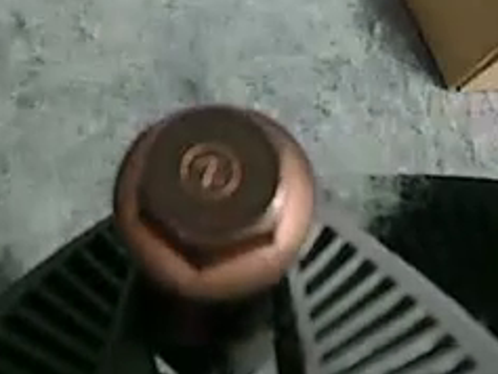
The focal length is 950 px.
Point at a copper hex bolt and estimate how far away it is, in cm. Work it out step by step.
Pixel: (215, 185)
Endpoints: (114, 203), (314, 203)
Apparent span = 314 - 114 = 200 px
True span ~ 2.3 cm
Distance = focal length * true span / apparent span = 950 * 2.3 / 200 = 10.9 cm
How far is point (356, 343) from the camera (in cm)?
9.7
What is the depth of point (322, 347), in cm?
9.7
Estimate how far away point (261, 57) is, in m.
0.277
